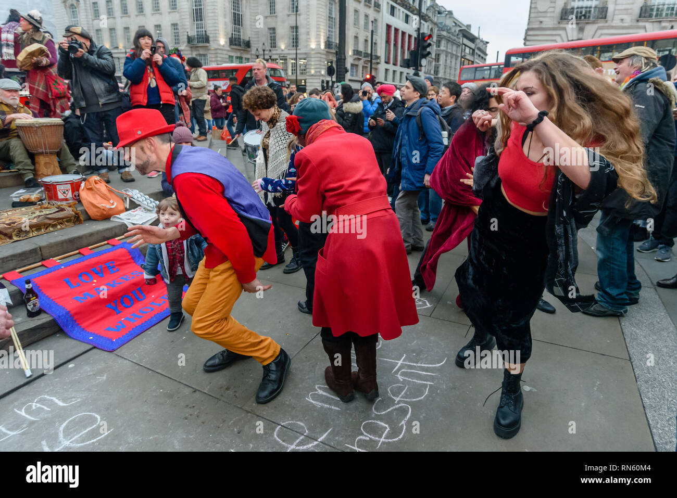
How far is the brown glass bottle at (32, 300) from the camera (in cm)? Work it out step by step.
Endpoints: (27, 279), (35, 316)
Physical size ≈ 34.0 cm
Size in the image = sqrt((35 - 27)^2 + (316 - 279)^2) = 38 px
Focal length ≈ 390 px
Distance from the camera = focal length * physical size / size in the image = 390 * 34.0 / 38 = 348.9 cm
